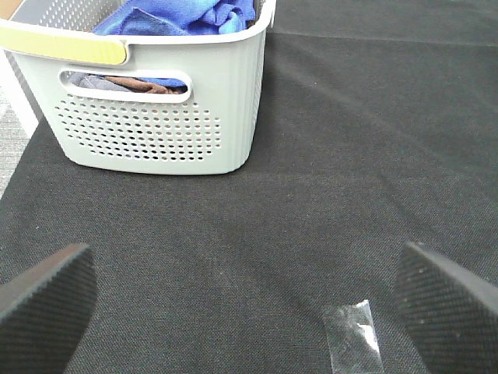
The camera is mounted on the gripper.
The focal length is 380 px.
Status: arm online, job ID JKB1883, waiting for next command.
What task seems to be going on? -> handling laundry
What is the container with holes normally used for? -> holding laundry
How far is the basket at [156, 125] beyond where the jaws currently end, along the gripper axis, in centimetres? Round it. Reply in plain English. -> 28cm from the fingertips.
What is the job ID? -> JKB1883
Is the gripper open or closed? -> open
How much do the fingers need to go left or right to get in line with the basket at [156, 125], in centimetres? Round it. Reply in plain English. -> From here, 9cm to the left.
